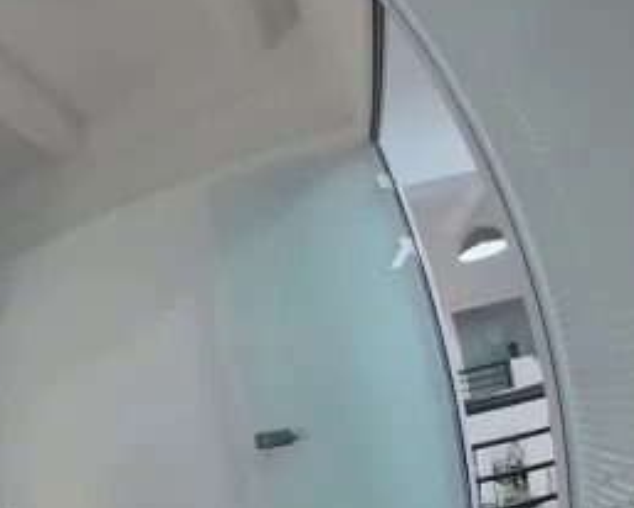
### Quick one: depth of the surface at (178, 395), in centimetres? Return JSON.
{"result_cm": 171.2}

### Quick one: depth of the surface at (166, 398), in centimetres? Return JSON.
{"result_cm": 170.7}

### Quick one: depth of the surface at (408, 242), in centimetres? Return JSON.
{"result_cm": 195.0}

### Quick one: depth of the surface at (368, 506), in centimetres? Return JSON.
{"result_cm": 151.6}

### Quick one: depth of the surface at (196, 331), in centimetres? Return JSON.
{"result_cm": 183.7}

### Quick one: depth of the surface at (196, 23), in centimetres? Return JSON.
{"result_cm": 219.6}

